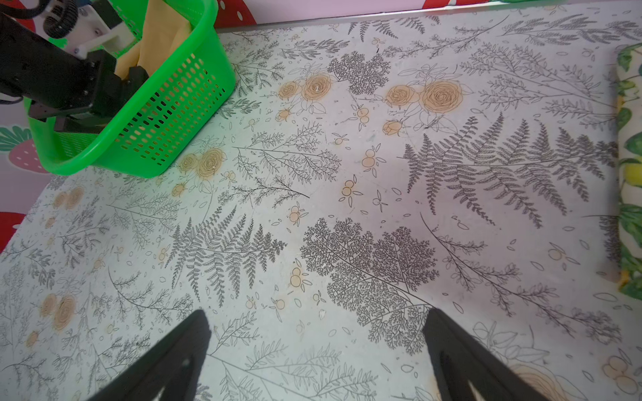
TCP to the green basket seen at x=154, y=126 along tool axis (mm) ... 222
planar end effector move to the green basket (mm) ... left: 203, up: 36
